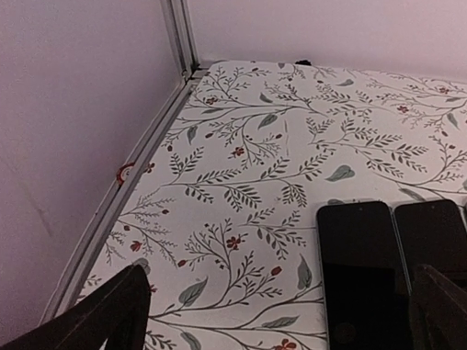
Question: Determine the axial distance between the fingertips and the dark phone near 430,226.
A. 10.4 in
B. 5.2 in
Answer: B

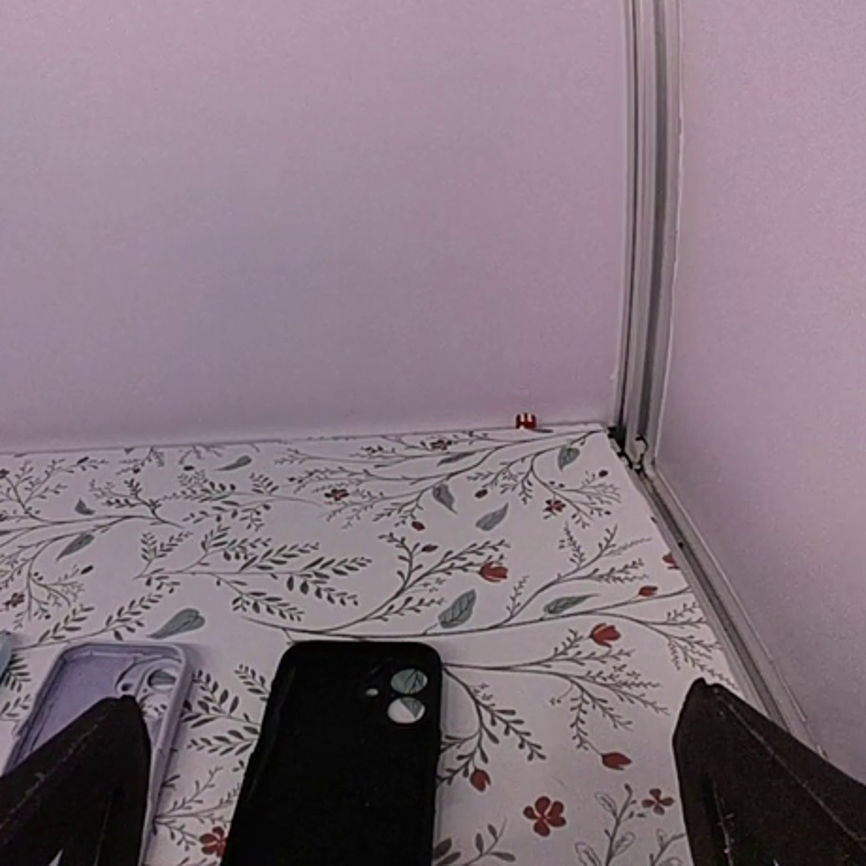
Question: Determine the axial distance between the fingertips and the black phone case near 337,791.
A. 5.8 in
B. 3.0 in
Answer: B

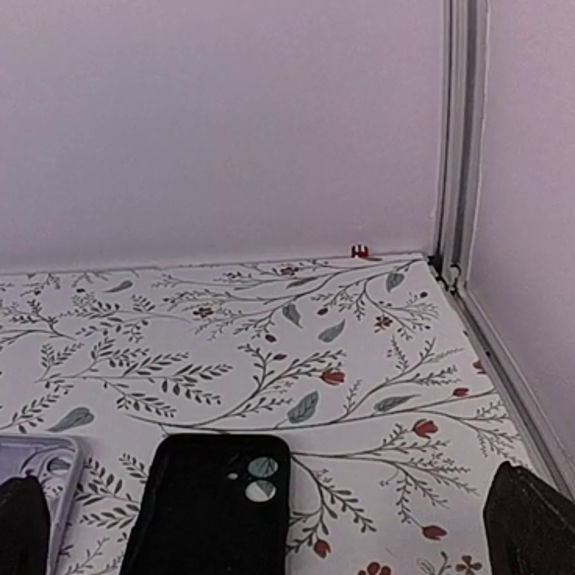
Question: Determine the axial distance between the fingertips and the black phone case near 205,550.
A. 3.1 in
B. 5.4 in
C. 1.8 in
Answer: A

